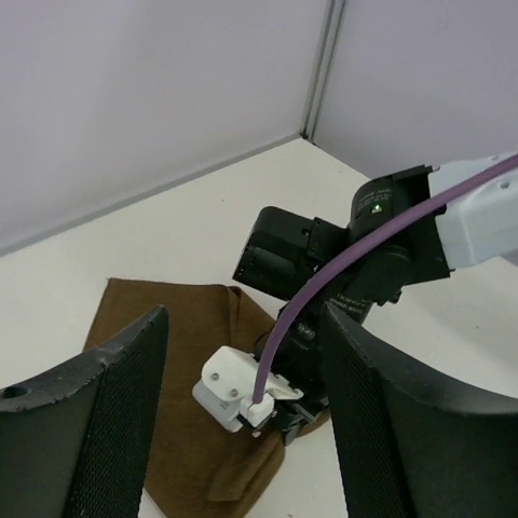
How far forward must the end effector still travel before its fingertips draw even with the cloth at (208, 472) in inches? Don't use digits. one inch
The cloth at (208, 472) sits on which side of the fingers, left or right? left
